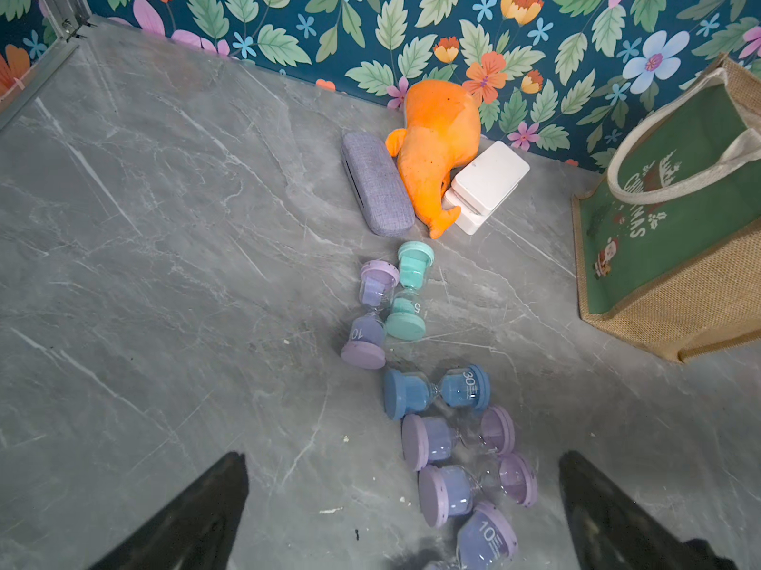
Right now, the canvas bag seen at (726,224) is 387 millimetres from the gripper tips.
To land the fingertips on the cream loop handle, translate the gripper 310 millimetres right, 61 millimetres up and 249 millimetres forward.
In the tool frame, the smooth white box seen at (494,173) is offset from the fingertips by 123 millimetres right, 18 millimetres up and 408 millimetres forward.
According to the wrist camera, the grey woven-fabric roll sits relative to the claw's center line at 22 millimetres up.
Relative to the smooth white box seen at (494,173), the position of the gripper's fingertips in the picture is lower.
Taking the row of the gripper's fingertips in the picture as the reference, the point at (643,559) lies below it.
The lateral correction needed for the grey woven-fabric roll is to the left.
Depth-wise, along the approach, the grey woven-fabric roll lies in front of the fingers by 350 millimetres.
